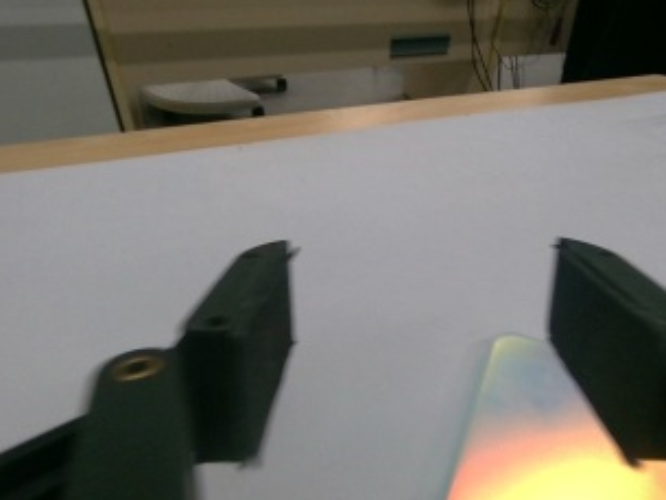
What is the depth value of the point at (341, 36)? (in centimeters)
Roughly 137.8 centimeters.
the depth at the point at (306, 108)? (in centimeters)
I'd estimate 198.5 centimeters.
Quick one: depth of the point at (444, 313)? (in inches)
Approximately 9.0 inches.
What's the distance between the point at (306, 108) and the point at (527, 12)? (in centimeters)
Around 91.1 centimeters, point to point.
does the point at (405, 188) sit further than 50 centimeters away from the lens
No
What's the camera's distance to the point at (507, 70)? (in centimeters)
I'd estimate 159.5 centimeters.
